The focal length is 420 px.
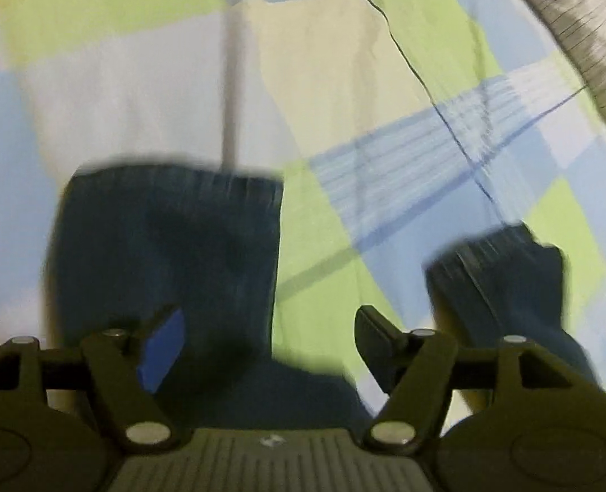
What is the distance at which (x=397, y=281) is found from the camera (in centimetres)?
30.3

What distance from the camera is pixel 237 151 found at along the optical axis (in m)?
0.275

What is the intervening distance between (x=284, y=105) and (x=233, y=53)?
58mm

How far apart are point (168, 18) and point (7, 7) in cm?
13.8

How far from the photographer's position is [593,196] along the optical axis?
1.540 feet

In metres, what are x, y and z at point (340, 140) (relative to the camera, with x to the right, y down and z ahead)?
(0.029, -0.080, 0.313)

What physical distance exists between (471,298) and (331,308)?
0.116 meters

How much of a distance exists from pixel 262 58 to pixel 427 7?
0.246 meters

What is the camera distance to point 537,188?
0.414 m

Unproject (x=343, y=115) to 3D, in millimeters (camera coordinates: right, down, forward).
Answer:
(33, -103, 320)

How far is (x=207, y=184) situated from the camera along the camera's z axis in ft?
0.824

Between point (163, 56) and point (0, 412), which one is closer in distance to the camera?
point (0, 412)

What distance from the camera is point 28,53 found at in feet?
0.748

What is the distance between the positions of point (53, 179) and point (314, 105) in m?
0.198

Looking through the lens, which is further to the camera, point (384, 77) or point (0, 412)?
point (384, 77)

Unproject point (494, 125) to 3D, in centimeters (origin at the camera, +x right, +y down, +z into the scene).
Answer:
(20.9, -12.6, 40.7)

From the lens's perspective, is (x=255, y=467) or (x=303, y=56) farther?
(x=303, y=56)

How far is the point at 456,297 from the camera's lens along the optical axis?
30.6cm

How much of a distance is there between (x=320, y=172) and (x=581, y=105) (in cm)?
50.5

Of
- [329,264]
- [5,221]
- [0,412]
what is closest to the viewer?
[0,412]

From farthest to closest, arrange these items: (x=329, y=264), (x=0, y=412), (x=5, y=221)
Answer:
(x=329, y=264) → (x=5, y=221) → (x=0, y=412)

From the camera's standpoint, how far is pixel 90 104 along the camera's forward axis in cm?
24.1

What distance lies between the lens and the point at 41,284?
200 millimetres
